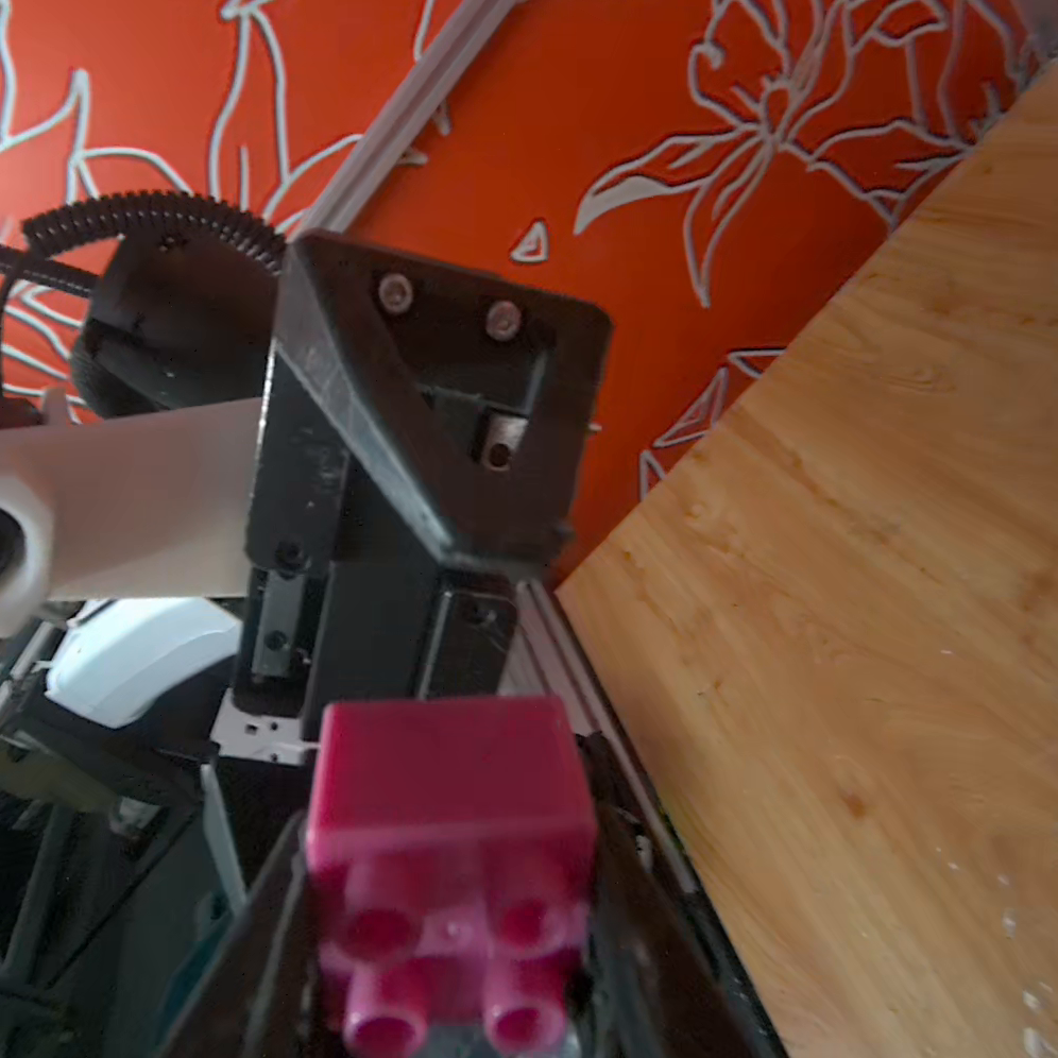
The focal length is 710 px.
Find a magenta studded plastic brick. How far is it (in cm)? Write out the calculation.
Position in the image: (448, 839)
Opposite edges: (315, 887), (590, 875)
Apparent size = √((590 - 315)² + (887 - 875)²) = 275 px
Physical size ≈ 2.9 cm
Distance from the camera = focal length · physical size / apparent size = 710 · 2.9 / 275 = 7.5 cm
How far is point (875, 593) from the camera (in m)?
0.52
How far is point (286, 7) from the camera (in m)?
0.57
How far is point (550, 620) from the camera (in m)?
0.77
